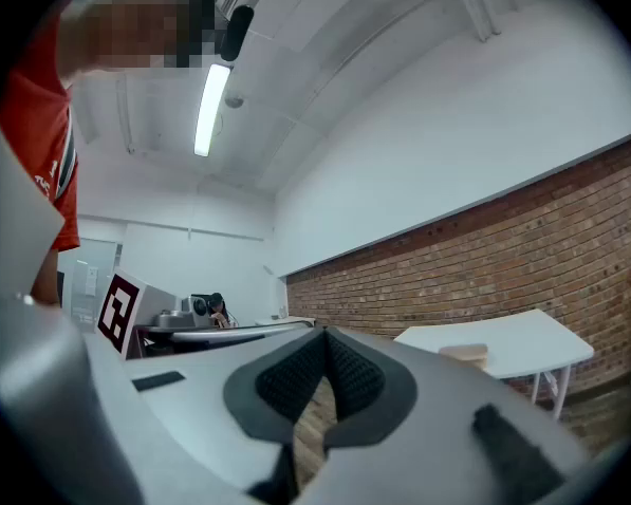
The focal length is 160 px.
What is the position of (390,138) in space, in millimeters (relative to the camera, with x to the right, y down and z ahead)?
(674, -1041, 1182)

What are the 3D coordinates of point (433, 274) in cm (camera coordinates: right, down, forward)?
(85.8, 16.2, 98.9)

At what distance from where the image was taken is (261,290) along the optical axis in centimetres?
269.8

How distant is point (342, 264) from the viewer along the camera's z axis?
1.763 m

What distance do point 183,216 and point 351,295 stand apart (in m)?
2.868

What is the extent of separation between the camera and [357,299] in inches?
61.19

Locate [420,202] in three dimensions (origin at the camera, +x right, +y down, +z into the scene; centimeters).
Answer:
(74.7, -36.1, 98.3)

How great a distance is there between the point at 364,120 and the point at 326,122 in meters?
0.633

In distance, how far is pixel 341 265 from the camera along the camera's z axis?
177.2 cm

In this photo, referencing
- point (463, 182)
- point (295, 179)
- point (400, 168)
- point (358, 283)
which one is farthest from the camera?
point (295, 179)

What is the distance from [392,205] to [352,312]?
1115mm

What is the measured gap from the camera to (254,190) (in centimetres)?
310.0

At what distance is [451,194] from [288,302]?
2.702 metres

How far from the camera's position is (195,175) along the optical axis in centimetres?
246.3

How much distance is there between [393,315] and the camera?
3.989 feet

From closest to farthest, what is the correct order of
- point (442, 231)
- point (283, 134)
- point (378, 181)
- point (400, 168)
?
point (442, 231) → point (400, 168) → point (378, 181) → point (283, 134)

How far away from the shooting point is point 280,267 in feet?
8.931

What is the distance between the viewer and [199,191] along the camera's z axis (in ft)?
8.099

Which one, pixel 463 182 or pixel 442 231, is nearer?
pixel 463 182

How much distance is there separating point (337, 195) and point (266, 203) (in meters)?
2.011

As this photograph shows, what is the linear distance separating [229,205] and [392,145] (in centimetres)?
278.1

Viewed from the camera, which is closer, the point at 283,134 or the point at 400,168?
the point at 400,168

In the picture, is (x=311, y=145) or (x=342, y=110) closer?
(x=342, y=110)
